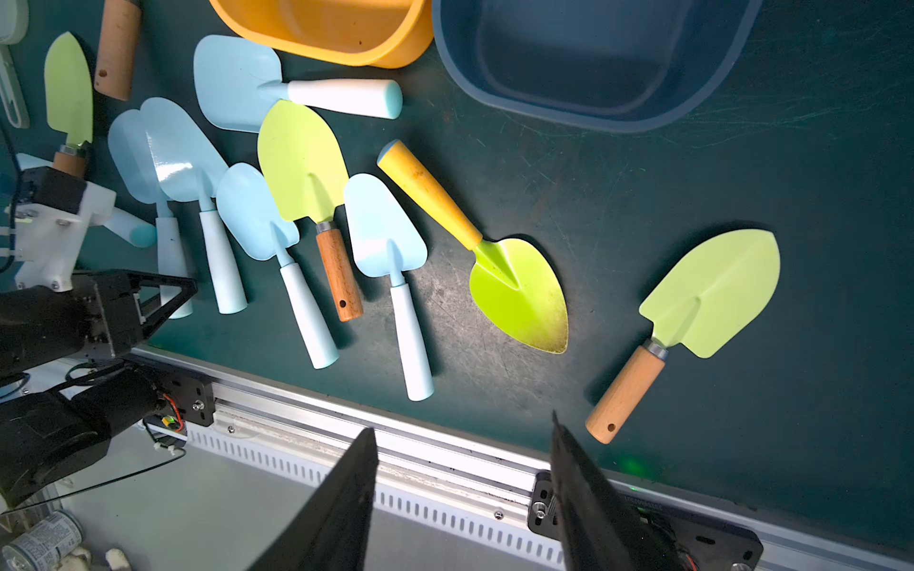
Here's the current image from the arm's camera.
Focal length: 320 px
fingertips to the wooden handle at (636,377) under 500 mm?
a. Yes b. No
a
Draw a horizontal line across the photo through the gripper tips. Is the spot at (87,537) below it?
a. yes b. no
a
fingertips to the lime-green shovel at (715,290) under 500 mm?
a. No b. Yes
b
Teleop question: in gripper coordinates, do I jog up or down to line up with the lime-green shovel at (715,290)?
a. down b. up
a
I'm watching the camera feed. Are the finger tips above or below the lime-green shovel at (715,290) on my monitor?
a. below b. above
a
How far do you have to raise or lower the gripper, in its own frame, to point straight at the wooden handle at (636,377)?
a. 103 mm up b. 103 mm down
b
